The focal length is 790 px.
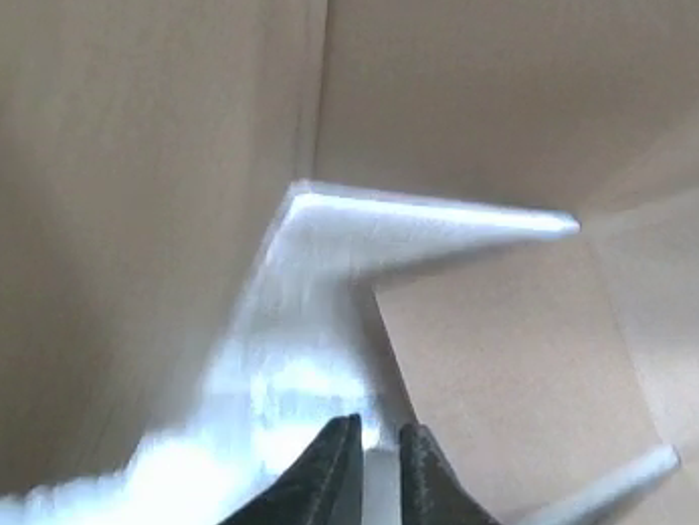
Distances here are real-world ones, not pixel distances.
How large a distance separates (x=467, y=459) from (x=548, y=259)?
0.052 metres

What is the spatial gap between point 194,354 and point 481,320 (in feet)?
0.203

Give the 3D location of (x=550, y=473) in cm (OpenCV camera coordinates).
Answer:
(4.2, 4.4, 16.0)

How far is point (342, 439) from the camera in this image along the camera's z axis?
13.5 cm

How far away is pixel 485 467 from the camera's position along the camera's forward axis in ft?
0.521

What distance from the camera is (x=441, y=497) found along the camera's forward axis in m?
0.103

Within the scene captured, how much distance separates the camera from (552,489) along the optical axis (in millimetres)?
159

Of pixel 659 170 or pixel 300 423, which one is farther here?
pixel 659 170

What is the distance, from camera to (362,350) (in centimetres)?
17.1

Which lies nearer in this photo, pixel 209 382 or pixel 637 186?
pixel 209 382

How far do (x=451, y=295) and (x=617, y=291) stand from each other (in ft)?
0.132

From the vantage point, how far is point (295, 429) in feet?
0.535

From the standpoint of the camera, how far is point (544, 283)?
0.179 meters

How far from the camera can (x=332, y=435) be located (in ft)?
0.445

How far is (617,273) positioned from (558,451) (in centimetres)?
4.6

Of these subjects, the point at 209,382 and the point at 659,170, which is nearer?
the point at 209,382

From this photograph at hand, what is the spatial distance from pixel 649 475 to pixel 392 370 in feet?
0.198

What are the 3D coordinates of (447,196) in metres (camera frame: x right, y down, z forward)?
(0.023, -0.015, 0.181)

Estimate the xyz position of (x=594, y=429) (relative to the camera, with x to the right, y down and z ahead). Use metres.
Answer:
(0.053, 0.036, 0.165)

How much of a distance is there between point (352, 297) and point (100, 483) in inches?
2.50

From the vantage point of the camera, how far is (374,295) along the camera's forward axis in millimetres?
175
